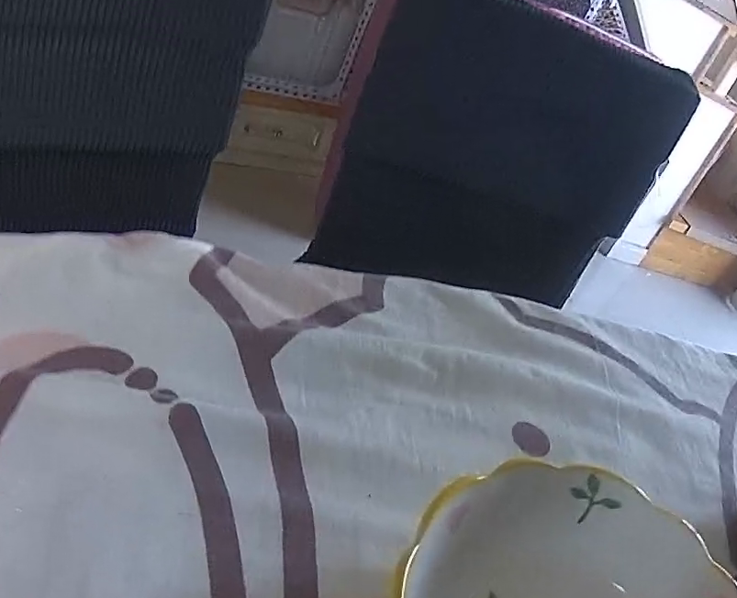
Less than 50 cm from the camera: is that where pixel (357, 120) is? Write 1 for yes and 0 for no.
0

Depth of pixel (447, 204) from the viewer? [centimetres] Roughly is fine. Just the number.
86

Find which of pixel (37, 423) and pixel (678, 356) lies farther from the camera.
pixel (678, 356)

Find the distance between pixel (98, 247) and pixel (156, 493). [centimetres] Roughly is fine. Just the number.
14

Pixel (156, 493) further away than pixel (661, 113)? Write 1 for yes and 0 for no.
0

